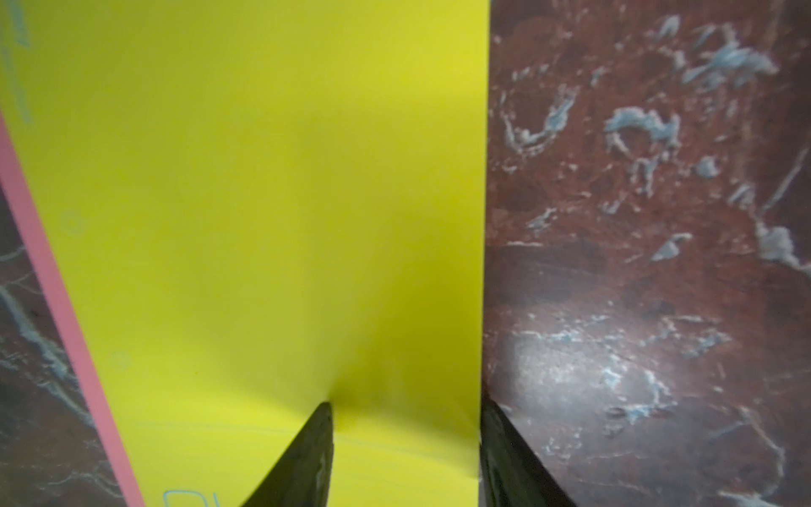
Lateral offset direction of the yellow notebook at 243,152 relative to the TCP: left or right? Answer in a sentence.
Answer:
Relative to my fingers, the yellow notebook at 243,152 is on my left.
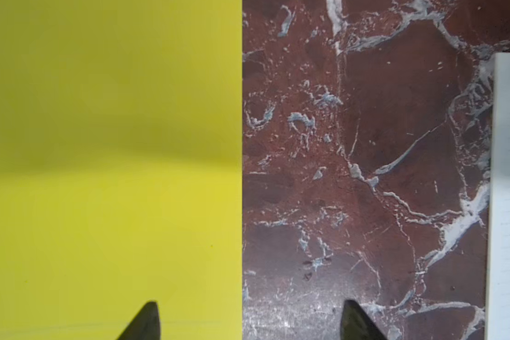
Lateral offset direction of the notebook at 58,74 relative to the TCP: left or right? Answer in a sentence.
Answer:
Relative to my fingers, the notebook at 58,74 is on my left.
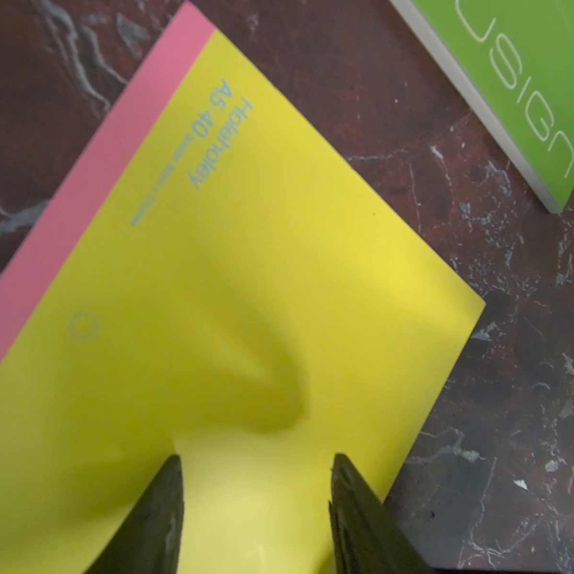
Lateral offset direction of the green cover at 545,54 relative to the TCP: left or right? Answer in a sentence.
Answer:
Relative to my fingers, the green cover at 545,54 is on my right.
